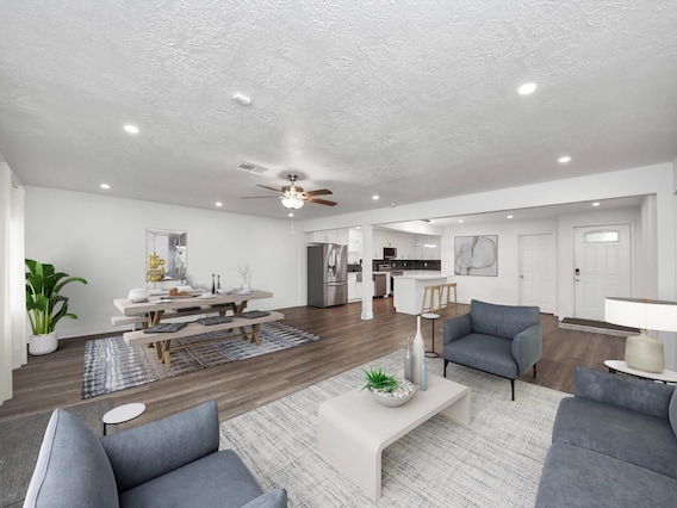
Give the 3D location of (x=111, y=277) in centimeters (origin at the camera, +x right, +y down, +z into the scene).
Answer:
(-408, 42, 535)

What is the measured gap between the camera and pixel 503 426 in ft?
7.38

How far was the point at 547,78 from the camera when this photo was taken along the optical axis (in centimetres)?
167

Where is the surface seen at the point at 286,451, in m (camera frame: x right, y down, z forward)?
(-0.36, 1.41, 2.05)

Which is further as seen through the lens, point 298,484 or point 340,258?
point 340,258

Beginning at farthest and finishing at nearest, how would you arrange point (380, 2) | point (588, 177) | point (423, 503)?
point (588, 177), point (423, 503), point (380, 2)

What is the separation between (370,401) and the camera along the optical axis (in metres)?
2.02

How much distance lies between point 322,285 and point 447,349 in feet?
16.5

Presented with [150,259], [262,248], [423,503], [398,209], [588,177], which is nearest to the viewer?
[423,503]

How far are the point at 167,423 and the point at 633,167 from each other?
493 cm

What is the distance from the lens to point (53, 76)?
72.4 inches

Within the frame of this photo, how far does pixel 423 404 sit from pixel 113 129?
3.36 m

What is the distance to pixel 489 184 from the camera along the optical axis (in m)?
3.99

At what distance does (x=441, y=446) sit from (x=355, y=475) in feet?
2.42

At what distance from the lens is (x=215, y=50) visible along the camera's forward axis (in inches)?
60.8

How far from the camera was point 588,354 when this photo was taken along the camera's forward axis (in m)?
3.83

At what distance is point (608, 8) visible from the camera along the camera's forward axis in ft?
3.92

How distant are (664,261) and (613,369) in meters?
1.79

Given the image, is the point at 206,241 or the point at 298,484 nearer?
the point at 298,484

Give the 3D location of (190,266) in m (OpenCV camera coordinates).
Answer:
(-3.12, 0.26, 6.19)

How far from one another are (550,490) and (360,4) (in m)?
2.20

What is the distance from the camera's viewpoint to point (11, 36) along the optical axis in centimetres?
152
